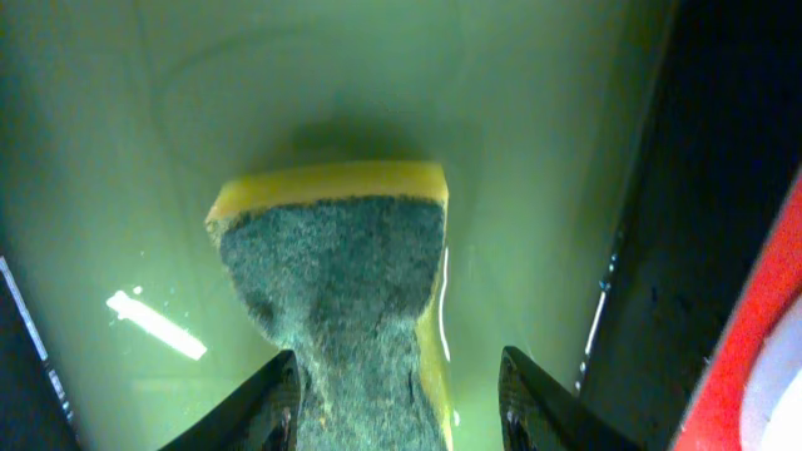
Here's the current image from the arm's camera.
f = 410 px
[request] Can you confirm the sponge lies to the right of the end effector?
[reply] no
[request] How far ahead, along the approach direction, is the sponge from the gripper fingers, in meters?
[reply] 0.006
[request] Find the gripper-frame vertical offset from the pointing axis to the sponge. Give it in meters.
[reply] up 0.033
